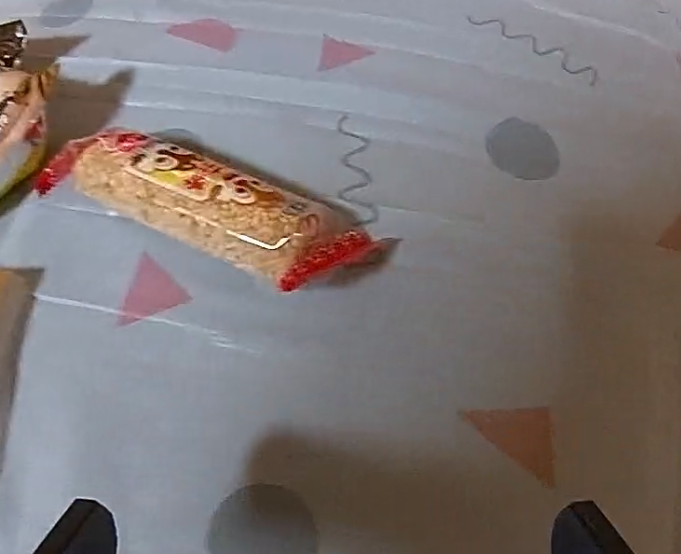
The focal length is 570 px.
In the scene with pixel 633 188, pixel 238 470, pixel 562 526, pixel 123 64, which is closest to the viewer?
pixel 562 526

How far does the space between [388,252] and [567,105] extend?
11.2 cm

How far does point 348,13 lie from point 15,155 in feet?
0.52

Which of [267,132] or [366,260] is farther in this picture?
[267,132]

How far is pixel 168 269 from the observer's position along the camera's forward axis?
183mm

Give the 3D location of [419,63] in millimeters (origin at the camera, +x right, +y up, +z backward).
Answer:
(34, 92, -233)

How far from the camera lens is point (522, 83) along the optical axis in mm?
229

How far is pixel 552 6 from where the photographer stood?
0.26 m

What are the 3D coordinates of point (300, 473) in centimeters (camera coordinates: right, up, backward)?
(-1.1, -5.4, -15.1)

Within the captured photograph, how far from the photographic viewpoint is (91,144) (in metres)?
0.18

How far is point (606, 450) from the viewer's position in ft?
0.51

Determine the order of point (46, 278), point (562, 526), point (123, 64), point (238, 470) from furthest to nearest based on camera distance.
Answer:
point (123, 64), point (46, 278), point (238, 470), point (562, 526)

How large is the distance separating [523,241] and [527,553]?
0.10 m

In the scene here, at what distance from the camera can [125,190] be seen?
0.17 metres

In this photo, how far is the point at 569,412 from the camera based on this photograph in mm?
160

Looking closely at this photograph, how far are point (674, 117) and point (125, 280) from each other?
0.794 ft

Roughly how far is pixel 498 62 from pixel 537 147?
0.168 ft

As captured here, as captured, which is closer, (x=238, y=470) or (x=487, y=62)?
(x=238, y=470)

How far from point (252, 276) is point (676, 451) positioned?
14.8cm

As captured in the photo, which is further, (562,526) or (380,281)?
(380,281)

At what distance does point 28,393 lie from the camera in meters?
0.16

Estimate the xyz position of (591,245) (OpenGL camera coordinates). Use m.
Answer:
(0.089, 0.013, -0.190)

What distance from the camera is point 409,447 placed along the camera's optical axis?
0.509 ft
